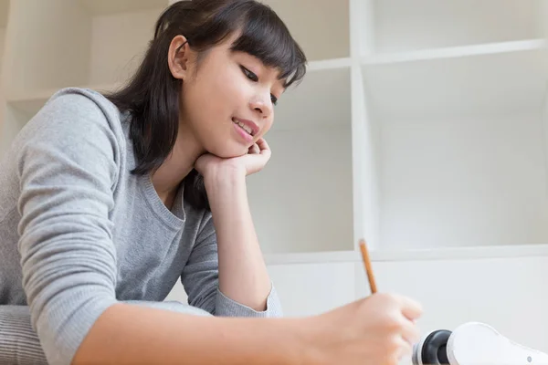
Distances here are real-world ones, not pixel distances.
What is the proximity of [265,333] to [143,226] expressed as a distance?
457 mm

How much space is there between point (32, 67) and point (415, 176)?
1.11 metres

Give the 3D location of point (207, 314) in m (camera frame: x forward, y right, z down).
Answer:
(0.78, -0.08, 0.15)

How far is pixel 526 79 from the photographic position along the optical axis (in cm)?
169

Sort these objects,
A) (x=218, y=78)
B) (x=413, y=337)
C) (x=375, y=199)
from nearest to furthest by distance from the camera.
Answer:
(x=413, y=337)
(x=218, y=78)
(x=375, y=199)

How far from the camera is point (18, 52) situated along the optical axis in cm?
189

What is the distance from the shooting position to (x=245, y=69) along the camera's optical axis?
40.5 inches

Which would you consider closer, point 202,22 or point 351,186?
point 202,22

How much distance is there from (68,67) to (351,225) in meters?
1.01

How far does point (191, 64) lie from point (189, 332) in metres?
0.54

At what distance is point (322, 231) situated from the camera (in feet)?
6.09

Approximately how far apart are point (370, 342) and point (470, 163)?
1324 millimetres

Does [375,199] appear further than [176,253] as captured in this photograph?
Yes

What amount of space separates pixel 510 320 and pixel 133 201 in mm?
833

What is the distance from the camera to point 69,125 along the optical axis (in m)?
0.80

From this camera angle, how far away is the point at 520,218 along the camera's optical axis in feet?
5.75

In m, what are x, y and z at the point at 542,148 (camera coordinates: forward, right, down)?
(1.80, 0.70, -0.09)

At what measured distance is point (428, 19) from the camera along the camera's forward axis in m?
1.96

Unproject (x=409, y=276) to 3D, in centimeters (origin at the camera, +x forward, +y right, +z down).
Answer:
(145, 29, 20)

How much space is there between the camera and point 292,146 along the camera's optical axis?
1949 mm

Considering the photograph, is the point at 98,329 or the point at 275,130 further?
the point at 275,130

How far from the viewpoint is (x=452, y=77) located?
1695 mm

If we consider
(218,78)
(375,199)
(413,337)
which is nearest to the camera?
(413,337)
